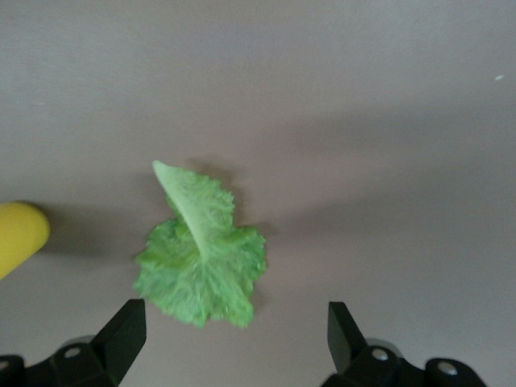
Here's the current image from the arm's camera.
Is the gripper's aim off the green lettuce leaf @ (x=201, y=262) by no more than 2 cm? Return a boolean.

False

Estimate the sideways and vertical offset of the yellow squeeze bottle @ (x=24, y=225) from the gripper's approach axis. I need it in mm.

170 mm to the left, 27 mm up

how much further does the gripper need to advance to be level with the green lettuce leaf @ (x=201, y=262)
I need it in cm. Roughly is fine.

Approximately 10 cm

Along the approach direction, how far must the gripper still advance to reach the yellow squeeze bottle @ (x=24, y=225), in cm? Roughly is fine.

Approximately 8 cm

